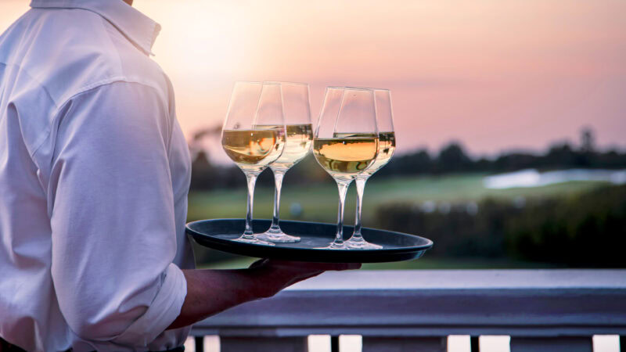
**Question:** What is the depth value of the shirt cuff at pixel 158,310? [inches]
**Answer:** Roughly 50 in.

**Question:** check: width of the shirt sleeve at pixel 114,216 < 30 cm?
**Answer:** Yes.

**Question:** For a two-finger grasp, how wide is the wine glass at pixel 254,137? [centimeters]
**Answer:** My estimate is 10 cm.

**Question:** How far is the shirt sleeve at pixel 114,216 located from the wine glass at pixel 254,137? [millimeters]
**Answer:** approx 309 mm

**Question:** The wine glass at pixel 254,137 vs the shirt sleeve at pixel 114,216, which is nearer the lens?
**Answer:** The shirt sleeve is closer.

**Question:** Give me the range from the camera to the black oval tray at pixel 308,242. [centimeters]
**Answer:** About 156 cm.

